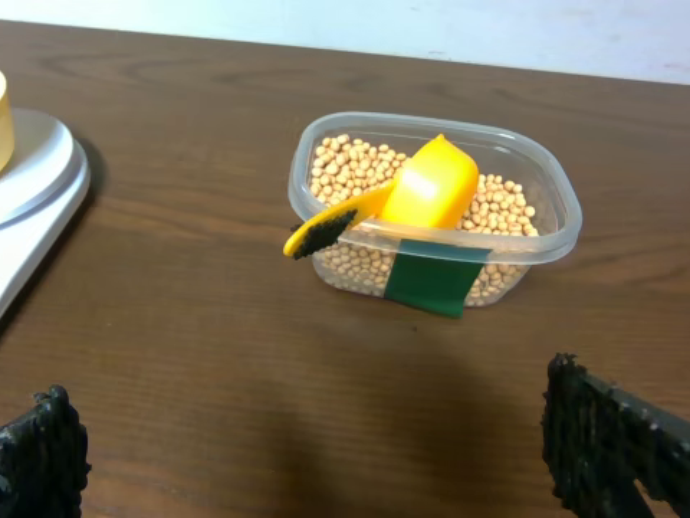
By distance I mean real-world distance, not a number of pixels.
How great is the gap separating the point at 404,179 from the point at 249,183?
0.163 m

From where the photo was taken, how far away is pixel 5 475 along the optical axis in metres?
0.065

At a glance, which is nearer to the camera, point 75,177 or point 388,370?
point 388,370

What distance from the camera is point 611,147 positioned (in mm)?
466

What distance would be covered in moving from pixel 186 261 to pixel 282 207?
0.086 meters

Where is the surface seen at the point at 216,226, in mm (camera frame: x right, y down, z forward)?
(-92, -23, 326)

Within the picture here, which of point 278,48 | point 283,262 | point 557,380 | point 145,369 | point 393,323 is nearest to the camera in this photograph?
point 557,380

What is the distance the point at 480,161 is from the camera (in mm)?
320

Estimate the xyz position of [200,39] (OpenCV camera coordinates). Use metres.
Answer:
(-0.176, -0.267, 0.550)

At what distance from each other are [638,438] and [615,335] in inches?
10.35

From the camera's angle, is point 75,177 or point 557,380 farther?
point 75,177

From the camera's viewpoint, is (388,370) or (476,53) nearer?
(388,370)

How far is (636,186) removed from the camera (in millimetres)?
425

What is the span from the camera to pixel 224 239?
319 millimetres

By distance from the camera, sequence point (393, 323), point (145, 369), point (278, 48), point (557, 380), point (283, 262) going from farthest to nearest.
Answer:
1. point (278, 48)
2. point (283, 262)
3. point (393, 323)
4. point (145, 369)
5. point (557, 380)

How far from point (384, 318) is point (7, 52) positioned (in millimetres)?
516

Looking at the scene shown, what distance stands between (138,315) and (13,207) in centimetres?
10.4

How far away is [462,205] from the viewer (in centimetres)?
25.1

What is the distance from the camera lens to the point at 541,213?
11.30 inches

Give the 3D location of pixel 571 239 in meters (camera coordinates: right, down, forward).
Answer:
(0.113, -0.010, 0.247)

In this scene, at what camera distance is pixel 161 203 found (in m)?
0.336

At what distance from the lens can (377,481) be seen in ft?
0.724

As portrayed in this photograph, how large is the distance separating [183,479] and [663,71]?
0.658m
